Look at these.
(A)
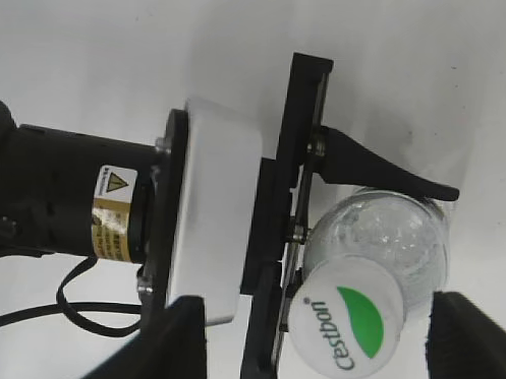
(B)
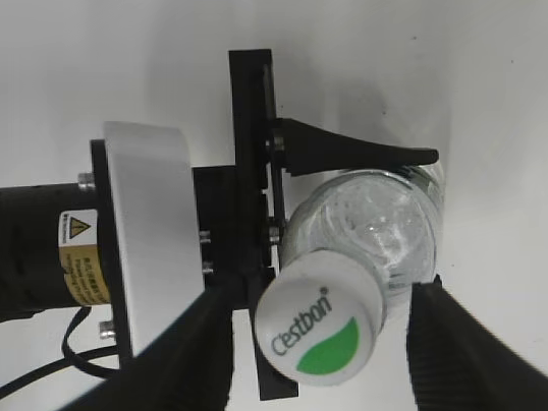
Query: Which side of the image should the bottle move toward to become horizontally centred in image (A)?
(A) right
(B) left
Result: B
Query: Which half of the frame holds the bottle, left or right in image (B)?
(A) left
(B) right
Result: B
